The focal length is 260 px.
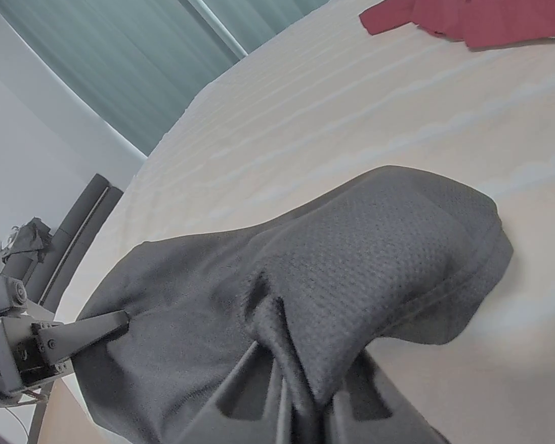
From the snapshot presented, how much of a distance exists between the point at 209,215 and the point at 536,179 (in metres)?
0.353

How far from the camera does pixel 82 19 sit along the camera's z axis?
134.1 cm

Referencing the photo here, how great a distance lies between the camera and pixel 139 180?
2.996 feet

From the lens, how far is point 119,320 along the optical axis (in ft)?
0.578

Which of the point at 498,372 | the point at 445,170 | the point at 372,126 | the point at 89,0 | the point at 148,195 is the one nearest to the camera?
the point at 498,372

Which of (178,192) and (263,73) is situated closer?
(178,192)

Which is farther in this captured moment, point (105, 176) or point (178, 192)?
point (105, 176)

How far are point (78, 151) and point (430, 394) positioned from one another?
2722mm

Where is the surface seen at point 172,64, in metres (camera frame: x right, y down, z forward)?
(-0.783, -1.104, 1.613)

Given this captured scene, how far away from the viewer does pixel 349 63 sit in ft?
1.174

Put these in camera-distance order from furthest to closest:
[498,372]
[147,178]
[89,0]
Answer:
[89,0] > [147,178] > [498,372]

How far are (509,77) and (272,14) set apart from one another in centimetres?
154.7

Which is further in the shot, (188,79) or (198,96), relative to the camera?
(188,79)

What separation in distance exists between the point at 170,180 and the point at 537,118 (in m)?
0.662

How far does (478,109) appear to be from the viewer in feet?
0.530

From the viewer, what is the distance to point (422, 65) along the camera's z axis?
23.7 centimetres

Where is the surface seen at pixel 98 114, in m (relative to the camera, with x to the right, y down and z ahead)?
(-1.742, -0.965, 2.121)

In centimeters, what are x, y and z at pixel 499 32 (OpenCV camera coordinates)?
(20.9, -17.2, 15.5)

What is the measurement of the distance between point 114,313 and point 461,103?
1.067ft

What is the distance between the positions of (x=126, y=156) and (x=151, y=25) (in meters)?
1.317

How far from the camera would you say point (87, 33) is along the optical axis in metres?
1.438

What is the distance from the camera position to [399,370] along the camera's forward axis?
0.397 feet

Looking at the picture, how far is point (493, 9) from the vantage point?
14.4cm
